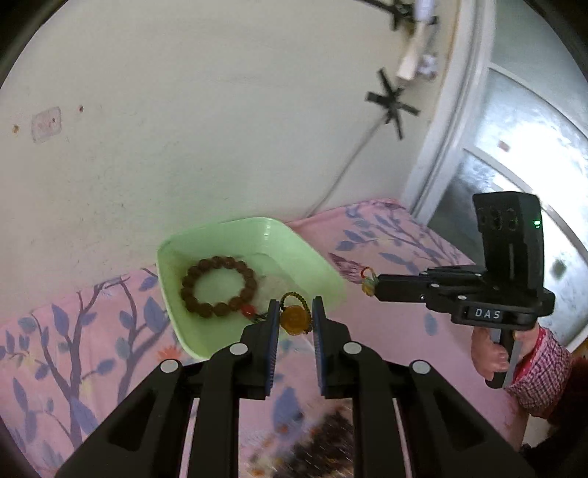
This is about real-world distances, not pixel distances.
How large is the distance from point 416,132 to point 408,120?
7.2cm

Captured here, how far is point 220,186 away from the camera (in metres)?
0.256

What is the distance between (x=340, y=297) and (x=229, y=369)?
174 mm

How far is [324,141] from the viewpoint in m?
0.311

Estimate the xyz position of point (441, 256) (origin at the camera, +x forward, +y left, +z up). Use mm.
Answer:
(427, -326, -15)

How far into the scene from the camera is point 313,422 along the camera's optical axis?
16.4 cm

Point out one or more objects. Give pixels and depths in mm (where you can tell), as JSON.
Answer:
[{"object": "pale wall", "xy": [184, 110], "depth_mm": 168}, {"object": "amber pendant", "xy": [294, 320], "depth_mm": 114}, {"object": "brown bead bracelet", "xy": [217, 287]}, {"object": "green tray", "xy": [235, 235], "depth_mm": 301}, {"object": "pink cloth", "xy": [397, 235], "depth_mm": 455}]

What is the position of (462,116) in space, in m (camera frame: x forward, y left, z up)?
(0.405, -0.457, 0.366)

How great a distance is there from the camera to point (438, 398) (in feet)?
0.159

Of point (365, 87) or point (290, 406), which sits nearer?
point (290, 406)

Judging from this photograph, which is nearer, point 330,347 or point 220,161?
point 330,347

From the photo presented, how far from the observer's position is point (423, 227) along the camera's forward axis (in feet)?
1.715

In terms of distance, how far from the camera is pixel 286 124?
254 millimetres

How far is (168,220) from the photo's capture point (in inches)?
9.28

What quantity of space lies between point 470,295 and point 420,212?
0.566 metres

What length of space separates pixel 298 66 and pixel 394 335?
1.162 feet

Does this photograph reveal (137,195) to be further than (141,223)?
No

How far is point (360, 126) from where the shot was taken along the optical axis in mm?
334
